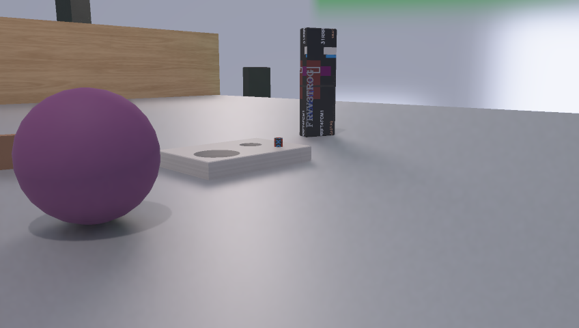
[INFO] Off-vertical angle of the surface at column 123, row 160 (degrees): 0 deg
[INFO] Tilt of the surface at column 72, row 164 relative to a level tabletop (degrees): 90 deg
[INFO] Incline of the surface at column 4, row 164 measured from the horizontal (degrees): 90 deg
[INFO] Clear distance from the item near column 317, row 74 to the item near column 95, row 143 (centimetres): 25.7 cm
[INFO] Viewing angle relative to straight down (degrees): 79 deg
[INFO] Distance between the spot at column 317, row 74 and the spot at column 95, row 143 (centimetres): 31.4 cm
